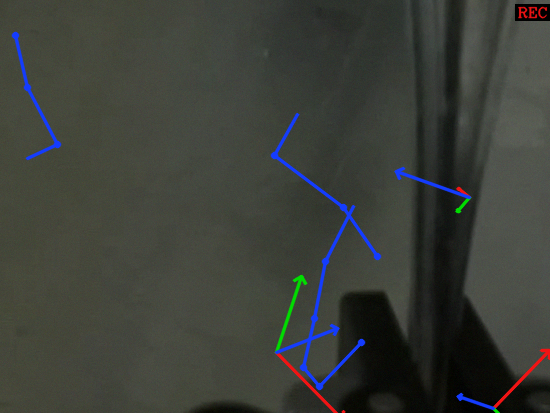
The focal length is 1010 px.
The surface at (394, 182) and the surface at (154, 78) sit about 67 millimeters from each other.
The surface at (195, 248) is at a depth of 272 millimeters.
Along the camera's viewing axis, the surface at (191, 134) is 262 millimeters out.
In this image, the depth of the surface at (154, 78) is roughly 257 millimeters.
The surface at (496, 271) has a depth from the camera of 274 millimeters.
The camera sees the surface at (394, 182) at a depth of 266 millimeters.
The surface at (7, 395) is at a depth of 289 millimeters.
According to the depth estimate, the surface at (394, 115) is 260 millimeters from the camera.
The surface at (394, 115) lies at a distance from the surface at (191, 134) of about 52 millimeters.
